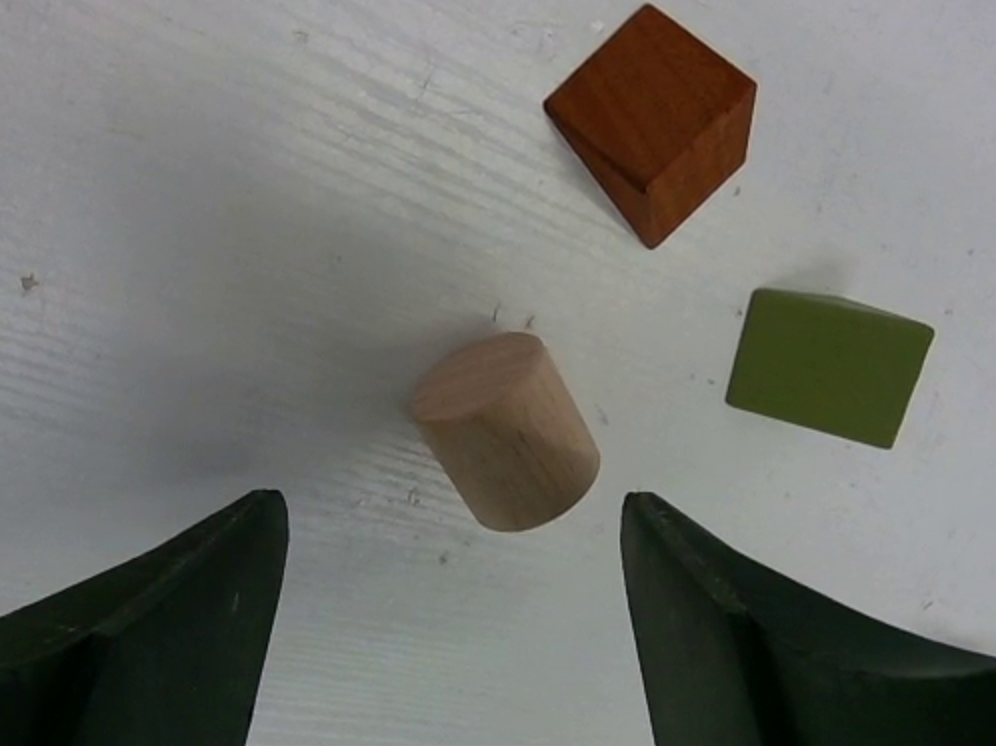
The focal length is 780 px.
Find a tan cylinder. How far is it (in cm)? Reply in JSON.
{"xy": [497, 415], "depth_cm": 14.0}
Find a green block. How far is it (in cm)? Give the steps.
Pixel: (829, 365)
Endpoints: (740, 339), (913, 387)
Size in the image = √((913 - 740)² + (387 - 339)²) = 180 px
Physical size ≈ 3.8 cm
Depth = focal length · physical size / size in the image = 780 · 3.8 / 180 = 16.5 cm
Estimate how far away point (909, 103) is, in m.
0.175
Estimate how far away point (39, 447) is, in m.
0.144
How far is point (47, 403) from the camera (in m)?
0.142
